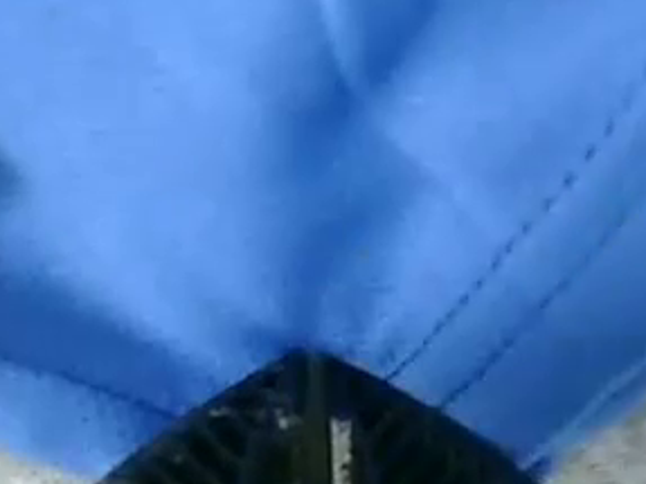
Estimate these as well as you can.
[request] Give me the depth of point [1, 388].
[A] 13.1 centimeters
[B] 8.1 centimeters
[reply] [A] 13.1 centimeters
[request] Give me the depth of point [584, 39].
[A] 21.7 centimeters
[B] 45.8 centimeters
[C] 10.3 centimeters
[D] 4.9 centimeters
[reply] [C] 10.3 centimeters
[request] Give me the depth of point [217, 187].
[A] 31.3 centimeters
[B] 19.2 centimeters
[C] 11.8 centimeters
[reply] [C] 11.8 centimeters
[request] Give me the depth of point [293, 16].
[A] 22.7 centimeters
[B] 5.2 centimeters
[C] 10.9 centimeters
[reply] [C] 10.9 centimeters
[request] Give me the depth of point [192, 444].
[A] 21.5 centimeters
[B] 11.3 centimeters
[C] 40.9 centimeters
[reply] [B] 11.3 centimeters
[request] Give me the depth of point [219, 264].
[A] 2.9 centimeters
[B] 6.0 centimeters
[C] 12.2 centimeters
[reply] [C] 12.2 centimeters
